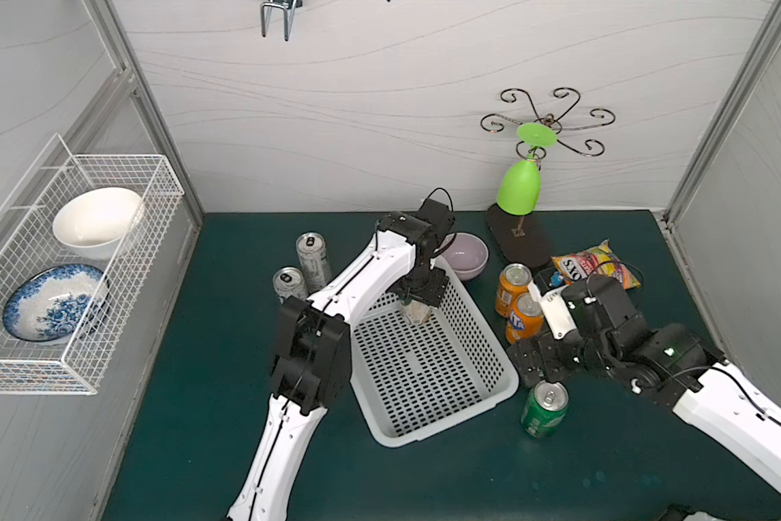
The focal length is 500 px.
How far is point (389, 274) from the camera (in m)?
0.696
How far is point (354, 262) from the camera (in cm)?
68.0
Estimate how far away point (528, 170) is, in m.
0.981
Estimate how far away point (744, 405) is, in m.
0.478
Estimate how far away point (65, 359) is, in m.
0.546
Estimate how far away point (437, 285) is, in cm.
90.2
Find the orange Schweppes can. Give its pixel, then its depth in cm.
(523, 322), 93.8 cm
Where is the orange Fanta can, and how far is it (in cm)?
(514, 278), 99.0 cm
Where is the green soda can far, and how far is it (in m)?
(545, 407), 0.812 m
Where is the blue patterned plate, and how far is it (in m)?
(48, 305), 0.659 m
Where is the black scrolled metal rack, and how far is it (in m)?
(543, 131), 0.949 m
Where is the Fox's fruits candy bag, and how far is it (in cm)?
(596, 260), 111.4 cm
